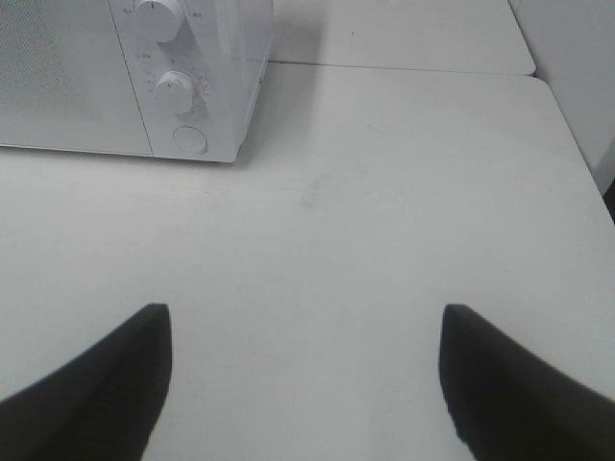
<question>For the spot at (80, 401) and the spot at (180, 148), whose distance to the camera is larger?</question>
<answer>The spot at (180, 148)</answer>
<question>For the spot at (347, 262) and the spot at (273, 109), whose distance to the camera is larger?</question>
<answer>The spot at (273, 109)</answer>
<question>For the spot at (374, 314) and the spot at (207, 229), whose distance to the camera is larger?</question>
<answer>The spot at (207, 229)</answer>
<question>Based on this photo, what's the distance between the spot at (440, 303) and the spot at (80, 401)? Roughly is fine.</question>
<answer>15 inches</answer>
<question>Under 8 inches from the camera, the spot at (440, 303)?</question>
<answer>No</answer>
